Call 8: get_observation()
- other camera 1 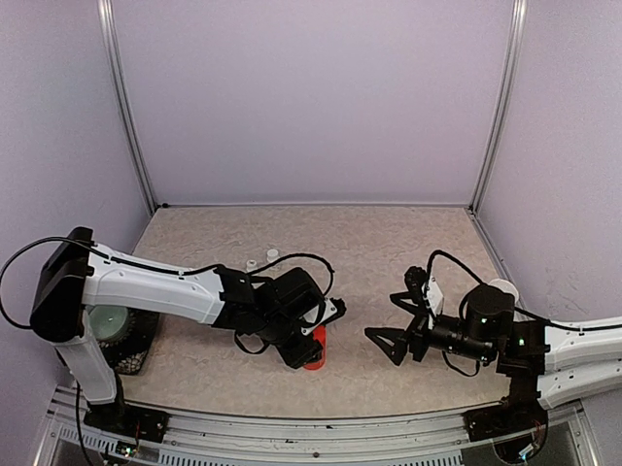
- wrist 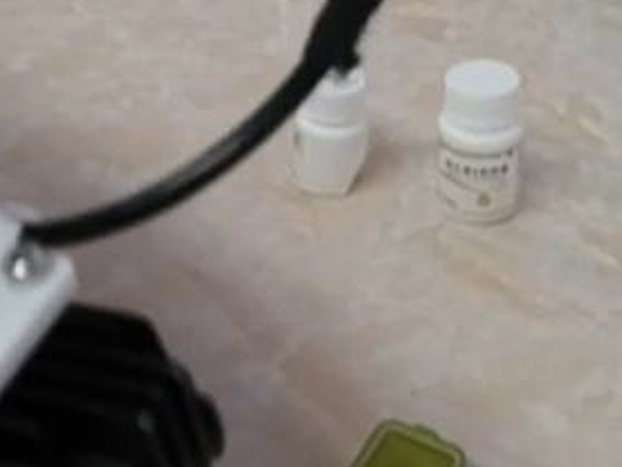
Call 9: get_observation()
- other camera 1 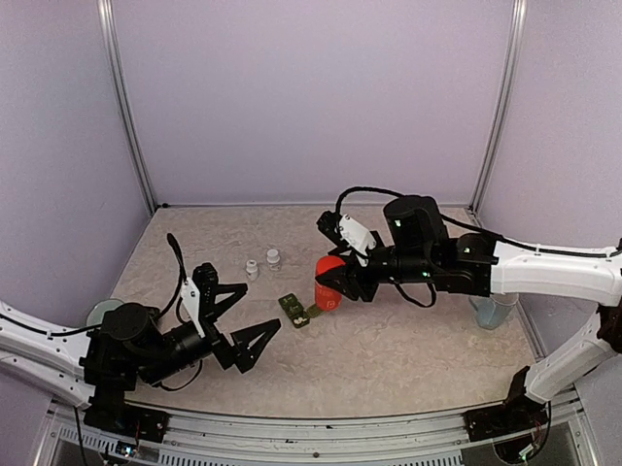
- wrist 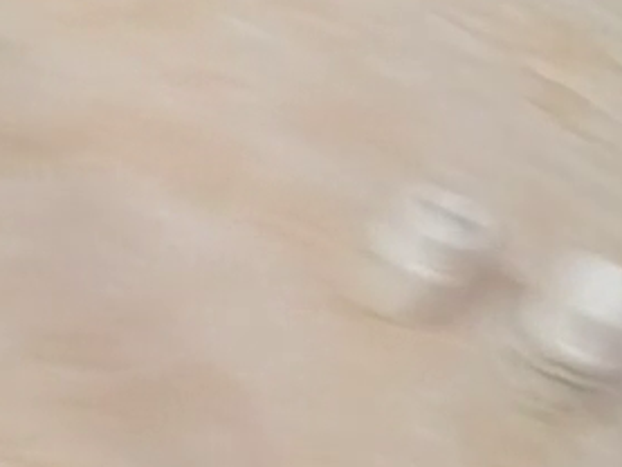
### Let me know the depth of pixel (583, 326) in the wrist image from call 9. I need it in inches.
14.8

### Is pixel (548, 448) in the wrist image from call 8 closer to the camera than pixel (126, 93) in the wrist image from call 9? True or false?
True.

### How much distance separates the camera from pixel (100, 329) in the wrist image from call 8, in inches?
6.2

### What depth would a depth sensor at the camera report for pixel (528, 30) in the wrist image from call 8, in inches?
23.7

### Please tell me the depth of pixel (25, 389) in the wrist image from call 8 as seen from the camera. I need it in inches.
5.9

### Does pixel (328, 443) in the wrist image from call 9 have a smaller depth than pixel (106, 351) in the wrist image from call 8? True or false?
False.

